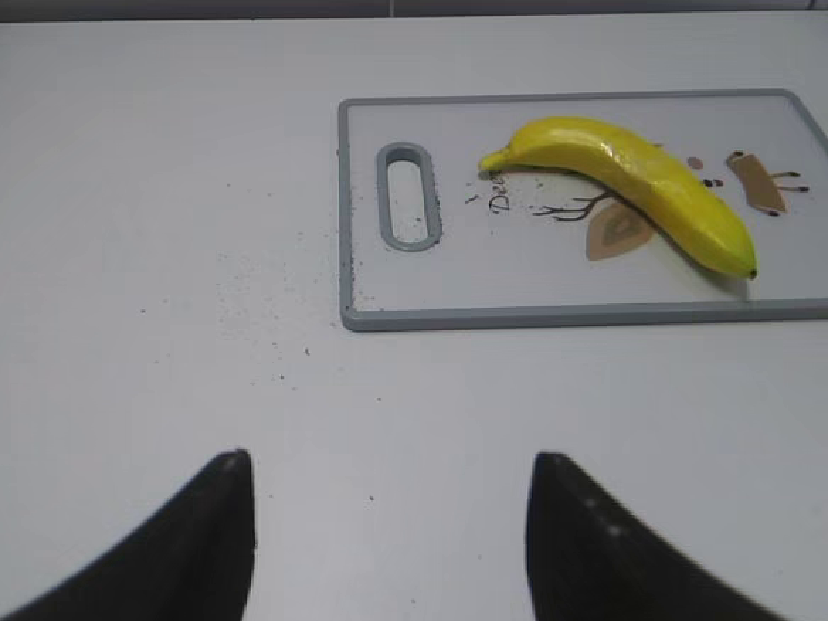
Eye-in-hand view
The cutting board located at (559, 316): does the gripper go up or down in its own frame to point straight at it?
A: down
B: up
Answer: A
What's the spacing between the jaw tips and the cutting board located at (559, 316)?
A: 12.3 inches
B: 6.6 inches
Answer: A
